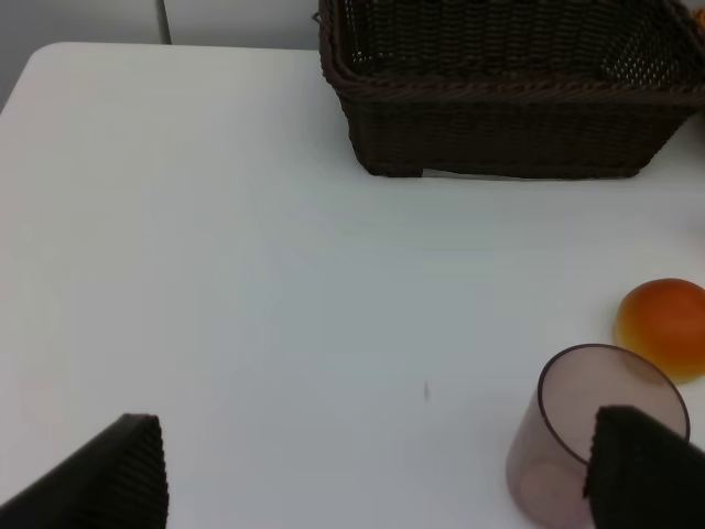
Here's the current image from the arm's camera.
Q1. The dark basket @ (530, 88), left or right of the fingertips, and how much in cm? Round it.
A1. 12 right

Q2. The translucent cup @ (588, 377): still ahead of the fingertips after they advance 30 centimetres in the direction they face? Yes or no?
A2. No

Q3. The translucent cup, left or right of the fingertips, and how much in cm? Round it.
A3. 11 right

